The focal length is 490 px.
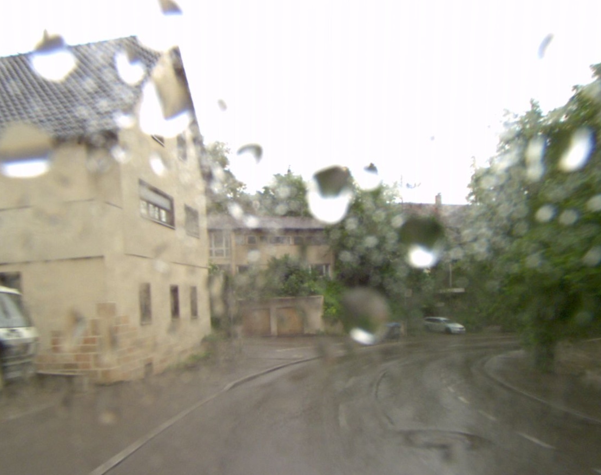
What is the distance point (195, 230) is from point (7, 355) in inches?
478

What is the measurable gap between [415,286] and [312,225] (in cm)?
1106

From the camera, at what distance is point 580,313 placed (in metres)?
14.6

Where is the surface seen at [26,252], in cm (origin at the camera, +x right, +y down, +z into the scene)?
(-700, 35, 1205)

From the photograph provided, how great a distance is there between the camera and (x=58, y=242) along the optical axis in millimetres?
12033

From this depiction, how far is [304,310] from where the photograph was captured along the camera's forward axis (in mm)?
40653

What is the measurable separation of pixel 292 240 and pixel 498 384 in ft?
113

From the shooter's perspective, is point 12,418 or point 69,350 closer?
point 12,418

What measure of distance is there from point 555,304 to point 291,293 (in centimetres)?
2584

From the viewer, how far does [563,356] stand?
15.7m

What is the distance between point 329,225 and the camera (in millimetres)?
45800

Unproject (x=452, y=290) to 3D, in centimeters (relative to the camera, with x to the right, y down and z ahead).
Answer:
(1626, 598, 5572)

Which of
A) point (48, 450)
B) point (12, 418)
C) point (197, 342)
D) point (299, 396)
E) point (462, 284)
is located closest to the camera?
point (48, 450)

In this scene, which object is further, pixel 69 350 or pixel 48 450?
pixel 69 350

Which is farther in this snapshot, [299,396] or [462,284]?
[462,284]

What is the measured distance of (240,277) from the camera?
129 ft

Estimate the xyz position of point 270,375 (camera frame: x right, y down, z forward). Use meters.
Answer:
(-1.01, 4.64, 16.12)

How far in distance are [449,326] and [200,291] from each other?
3480cm

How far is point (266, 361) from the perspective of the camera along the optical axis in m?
20.3

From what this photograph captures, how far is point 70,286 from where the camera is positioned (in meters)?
12.0

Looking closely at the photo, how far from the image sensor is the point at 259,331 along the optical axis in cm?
3950

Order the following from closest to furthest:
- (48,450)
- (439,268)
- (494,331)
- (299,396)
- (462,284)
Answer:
(48,450) → (299,396) → (439,268) → (494,331) → (462,284)

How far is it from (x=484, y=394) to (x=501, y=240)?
6962mm
